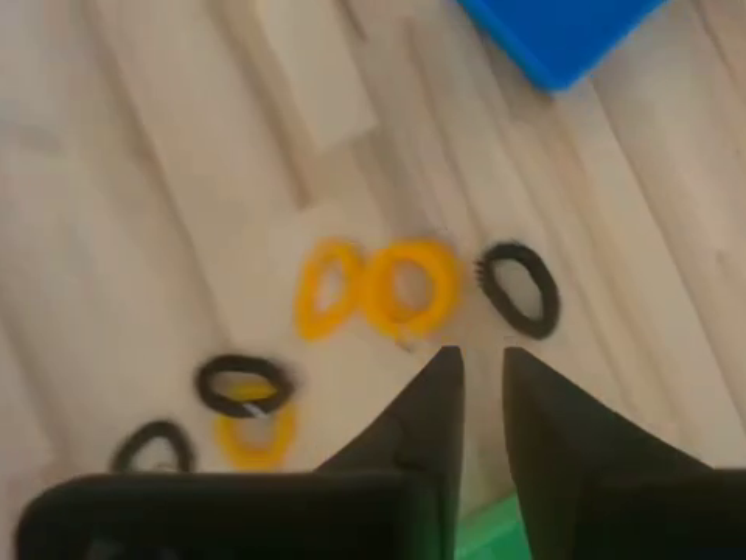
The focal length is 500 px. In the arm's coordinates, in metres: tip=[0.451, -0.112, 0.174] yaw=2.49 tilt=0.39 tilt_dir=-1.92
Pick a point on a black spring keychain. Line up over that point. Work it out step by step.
Black spring keychain: pixel (532, 327)
Spot straight below the gripper: (491, 319)
Offset right in the image: about 0.022 m
Offset up in the image: about -0.004 m
Image right, in the arm's axes = (cos(yaw), sin(yaw)) = (cos(2.49), sin(2.49)) = (-0.795, 0.606)
Image up, in the arm's axes = (-sin(yaw), cos(yaw)) = (-0.606, -0.795)
Move = offset right * image right + offset up * image up = 0.022 * (-0.795, 0.606) + (-0.004) * (-0.606, -0.795) = (-0.015, 0.017) m
Target = tip + move = (0.451, -0.112) + (-0.015, 0.017) = (0.436, -0.095) m
Distance to move = sqrt((-0.015)^2 + 0.017^2) = 0.023 m
Lined up to begin with (within 0.02 m)? 0.023 >= 0.02, so no
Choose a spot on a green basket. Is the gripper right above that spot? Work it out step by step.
Green basket: pixel (498, 518)
Spot straight below the gripper: (491, 319)
Offset right in the image: about 0.004 m
Offset up in the image: about -0.104 m
Image right, in the arm's axes = (cos(yaw), sin(yaw)) = (cos(2.49), sin(2.49)) = (-0.795, 0.606)
Image up, in the arm's axes = (-sin(yaw), cos(yaw)) = (-0.606, -0.795)
Move = offset right * image right + offset up * image up = 0.004 * (-0.795, 0.606) + (-0.104) * (-0.606, -0.795) = (0.060, 0.085) m
Target = tip + move = (0.451, -0.112) + (0.060, 0.085) = (0.511, -0.027) m
Distance to move = sqrt(0.060^2 + 0.085^2) = 0.104 m
Lined up (within 0.02 m)? 0.104 >= 0.02, so no
